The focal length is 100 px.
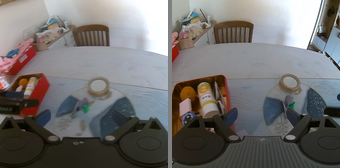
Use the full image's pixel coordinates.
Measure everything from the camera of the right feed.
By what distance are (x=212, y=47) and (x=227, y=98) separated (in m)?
0.419

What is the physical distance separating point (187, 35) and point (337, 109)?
33.25 inches

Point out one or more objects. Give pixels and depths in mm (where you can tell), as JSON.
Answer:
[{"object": "pink block", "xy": [185, 106], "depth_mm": 203}, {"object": "red tin", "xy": [227, 90]}, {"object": "cluttered shelf", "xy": [193, 25], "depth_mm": 533}, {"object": "wooden chair", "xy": [233, 24], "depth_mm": 917}, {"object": "green push pin", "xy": [292, 104], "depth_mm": 275}, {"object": "yellow ball", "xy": [187, 93], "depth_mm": 226}]

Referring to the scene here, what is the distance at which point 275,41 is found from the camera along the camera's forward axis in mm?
1185

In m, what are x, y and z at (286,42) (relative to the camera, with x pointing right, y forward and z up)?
(0.420, 1.205, 0.577)

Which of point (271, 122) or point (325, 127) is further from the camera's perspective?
point (271, 122)

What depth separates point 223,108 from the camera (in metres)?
0.223

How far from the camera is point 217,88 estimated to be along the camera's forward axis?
25.8 cm

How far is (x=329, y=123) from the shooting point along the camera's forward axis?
0.066 meters

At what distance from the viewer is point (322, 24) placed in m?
2.025

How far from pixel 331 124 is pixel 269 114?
20.8 centimetres

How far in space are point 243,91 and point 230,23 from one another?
949 millimetres

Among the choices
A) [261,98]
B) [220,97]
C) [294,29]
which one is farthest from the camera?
[294,29]

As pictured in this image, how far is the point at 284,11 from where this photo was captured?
2.877 feet

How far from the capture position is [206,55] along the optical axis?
0.453m

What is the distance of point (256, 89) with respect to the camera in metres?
0.323

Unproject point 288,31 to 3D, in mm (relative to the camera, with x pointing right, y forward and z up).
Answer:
(418, 1080, 696)

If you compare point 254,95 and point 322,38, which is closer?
point 254,95
